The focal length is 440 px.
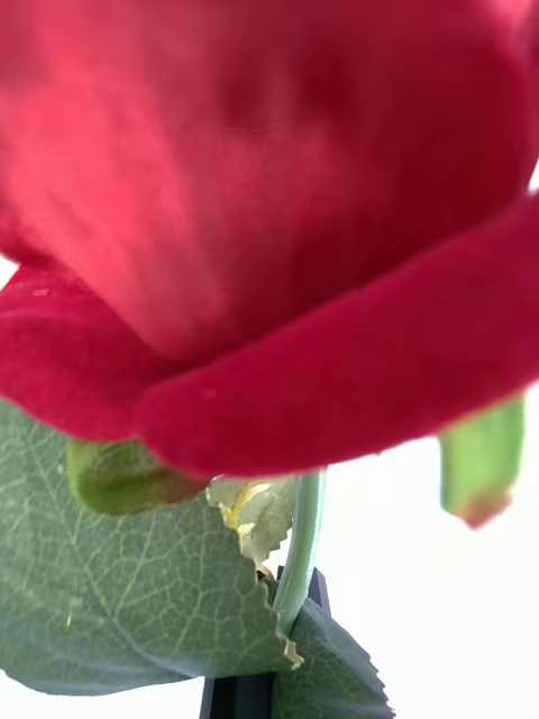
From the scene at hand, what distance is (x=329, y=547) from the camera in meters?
0.331

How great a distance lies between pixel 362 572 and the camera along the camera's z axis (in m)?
0.353
